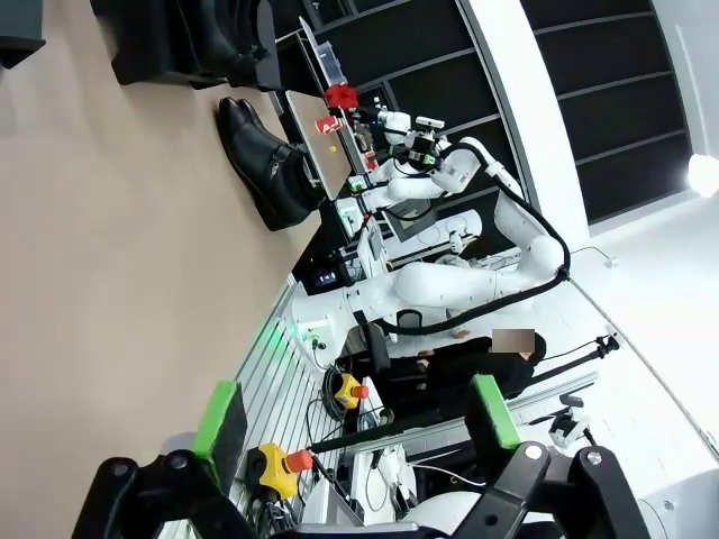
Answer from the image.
Judging by depth only, is pixel x=698, y=256 nearer to the viewer than pixel x=238, y=90? Answer: no
What's the range from the camera to pixel x=666, y=18 (mm)? Answer: 2920 millimetres
How far does the camera sit from pixel x=601, y=489 (mm)? Answer: 78 millimetres
Compare the depth of pixel x=51, y=509 and pixel x=343, y=322. Which is farther? Answer: pixel x=343, y=322
what is distance of pixel x=235, y=421 to the camera
Use mm. Answer: 125 millimetres
